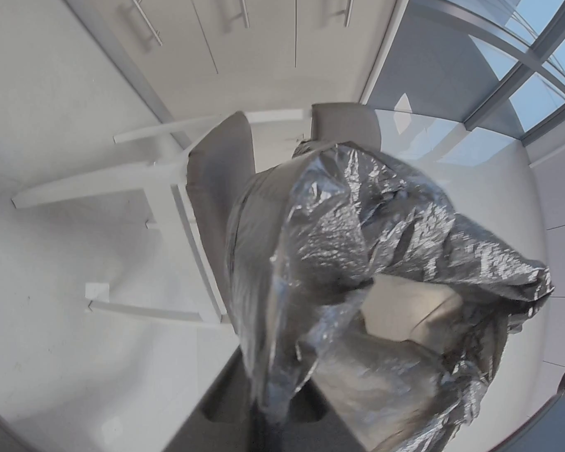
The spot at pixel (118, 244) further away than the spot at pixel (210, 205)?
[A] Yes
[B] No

A

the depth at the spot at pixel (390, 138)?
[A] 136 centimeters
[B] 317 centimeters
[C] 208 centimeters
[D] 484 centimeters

A

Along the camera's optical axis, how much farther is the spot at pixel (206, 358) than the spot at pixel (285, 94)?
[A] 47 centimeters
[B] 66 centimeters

A

